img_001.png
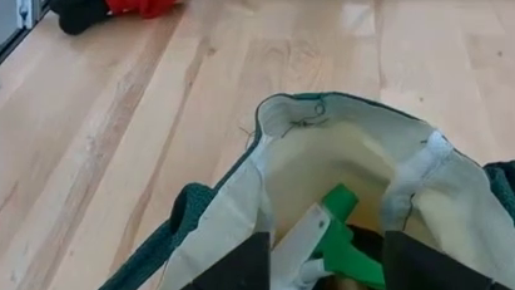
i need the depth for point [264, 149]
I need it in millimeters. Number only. 167
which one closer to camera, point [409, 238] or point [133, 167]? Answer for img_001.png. point [409, 238]
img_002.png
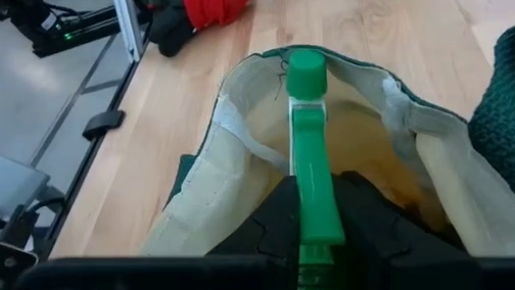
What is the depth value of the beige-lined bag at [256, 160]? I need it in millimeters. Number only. 136
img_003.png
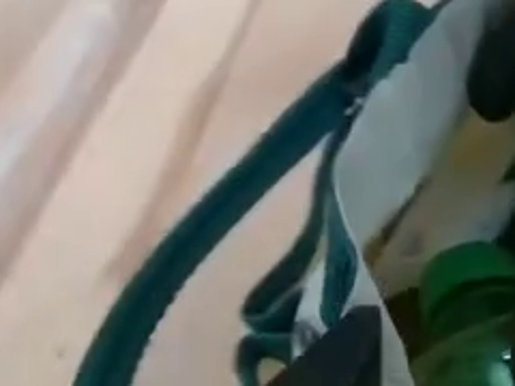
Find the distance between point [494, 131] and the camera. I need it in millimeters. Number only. 144
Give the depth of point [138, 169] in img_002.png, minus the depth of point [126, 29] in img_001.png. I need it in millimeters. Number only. -151
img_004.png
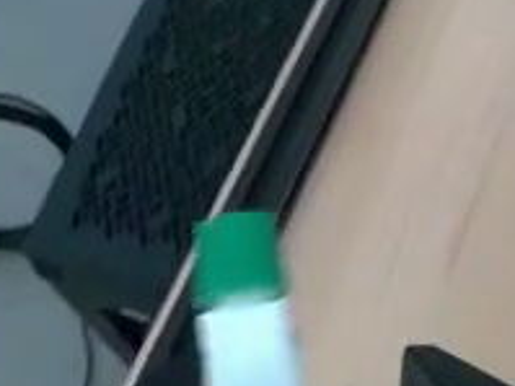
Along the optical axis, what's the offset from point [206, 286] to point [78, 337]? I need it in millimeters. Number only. 1095
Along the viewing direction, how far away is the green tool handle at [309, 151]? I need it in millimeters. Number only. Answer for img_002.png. 102
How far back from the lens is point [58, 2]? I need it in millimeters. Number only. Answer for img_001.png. 494
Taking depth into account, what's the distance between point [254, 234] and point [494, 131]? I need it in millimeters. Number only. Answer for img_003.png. 152
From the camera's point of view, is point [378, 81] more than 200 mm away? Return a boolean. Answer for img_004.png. True
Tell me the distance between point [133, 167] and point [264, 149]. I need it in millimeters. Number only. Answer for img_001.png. 213
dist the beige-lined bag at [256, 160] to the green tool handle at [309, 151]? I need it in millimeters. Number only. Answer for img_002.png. 38
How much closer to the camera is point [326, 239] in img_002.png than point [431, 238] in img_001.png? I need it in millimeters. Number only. 64
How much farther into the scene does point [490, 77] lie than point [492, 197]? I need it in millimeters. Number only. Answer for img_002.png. 162
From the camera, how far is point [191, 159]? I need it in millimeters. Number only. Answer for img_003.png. 310
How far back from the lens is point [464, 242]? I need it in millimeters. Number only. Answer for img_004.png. 306
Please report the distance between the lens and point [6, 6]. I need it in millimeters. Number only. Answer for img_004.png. 1596
